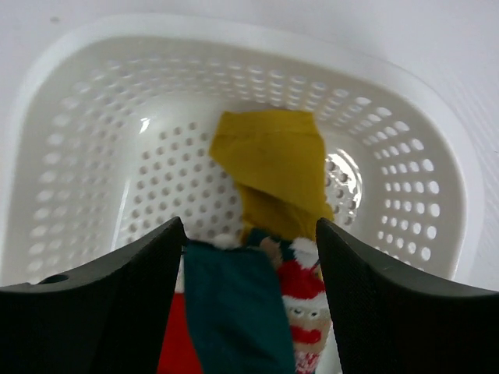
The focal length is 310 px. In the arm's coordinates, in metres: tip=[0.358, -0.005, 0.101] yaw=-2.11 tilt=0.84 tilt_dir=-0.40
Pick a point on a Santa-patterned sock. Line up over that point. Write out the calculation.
Santa-patterned sock: at (300, 304)
Spot straight below the gripper: (265, 209)
Gap right in the image ≈ 0.023 m
Gap up in the image ≈ -0.055 m
Image right, in the arm's axes = (cos(yaw), sin(yaw)) = (cos(-2.11), sin(-2.11)) = (-0.513, -0.858)
Image up, in the arm's axes = (-sin(yaw), cos(yaw)) = (0.858, -0.513)
Move = gap right × image right + gap up × image up = 0.023 × (-0.513, -0.858) + (-0.055) × (0.858, -0.513) = (-0.059, 0.008) m
Target = tip + move = (0.358, -0.005) + (-0.059, 0.008) = (0.299, 0.003) m
Distance to move = √((-0.059)² + 0.008²) = 0.060 m
Lined up before the move (within 0.02 m)? 0.060 ≥ 0.02, so no
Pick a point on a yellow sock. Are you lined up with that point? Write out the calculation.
Yellow sock: at (273, 164)
Spot straight below the gripper: (265, 209)
Gap right in the image ≈ 0.006 m
Gap up in the image ≈ 0.031 m
Image right, in the arm's axes = (cos(yaw), sin(yaw)) = (cos(-2.11), sin(-2.11)) = (-0.513, -0.858)
Image up, in the arm's axes = (-sin(yaw), cos(yaw)) = (0.858, -0.513)
Move = gap right × image right + gap up × image up = 0.006 × (-0.513, -0.858) + 0.031 × (0.858, -0.513) = (0.024, -0.021) m
Target = tip + move = (0.358, -0.005) + (0.024, -0.021) = (0.382, -0.026) m
Distance to move = √(0.024² + (-0.021)²) = 0.032 m
Lined up (within 0.02 m)? 0.032 ≥ 0.02, so no
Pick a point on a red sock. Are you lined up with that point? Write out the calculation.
Red sock: at (175, 343)
Spot straight below the gripper: (265, 209)
Gap right in the image ≈ -0.072 m
Gap up in the image ≈ -0.107 m
Image right, in the arm's axes = (cos(yaw), sin(yaw)) = (cos(-2.11), sin(-2.11)) = (-0.513, -0.858)
Image up, in the arm's axes = (-sin(yaw), cos(yaw)) = (0.858, -0.513)
Move = gap right × image right + gap up × image up = -0.072 × (-0.513, -0.858) + (-0.107) × (0.858, -0.513) = (-0.055, 0.117) m
Target = tip + move = (0.358, -0.005) + (-0.055, 0.117) = (0.303, 0.112) m
Distance to move = √((-0.055)² + 0.117²) = 0.129 m
Lined up (within 0.02 m)? 0.129 ≥ 0.02, so no
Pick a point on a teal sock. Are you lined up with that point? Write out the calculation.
Teal sock: at (234, 312)
Spot straight below the gripper: (265, 209)
Gap right in the image ≈ -0.021 m
Gap up in the image ≈ -0.068 m
Image right, in the arm's axes = (cos(yaw), sin(yaw)) = (cos(-2.11), sin(-2.11)) = (-0.513, -0.858)
Image up, in the arm's axes = (-sin(yaw), cos(yaw)) = (0.858, -0.513)
Move = gap right × image right + gap up × image up = -0.021 × (-0.513, -0.858) + (-0.068) × (0.858, -0.513) = (-0.048, 0.053) m
Target = tip + move = (0.358, -0.005) + (-0.048, 0.053) = (0.310, 0.048) m
Distance to move = √((-0.048)² + 0.053²) = 0.072 m
Lined up (within 0.02 m)? 0.072 ≥ 0.02, so no
